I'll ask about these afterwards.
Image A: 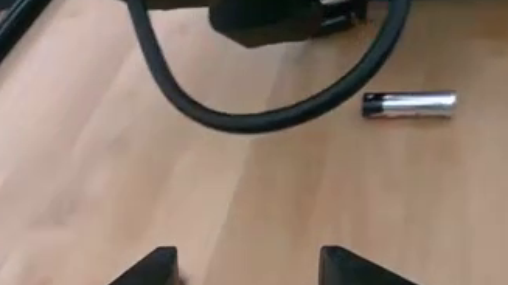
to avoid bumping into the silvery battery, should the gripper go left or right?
left
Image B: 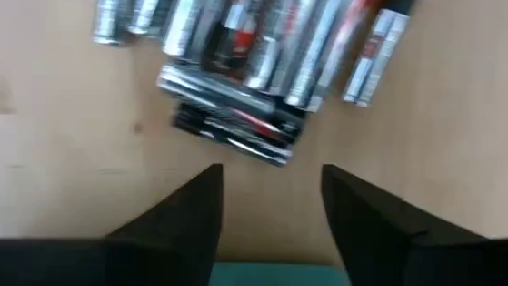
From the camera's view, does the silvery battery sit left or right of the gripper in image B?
left
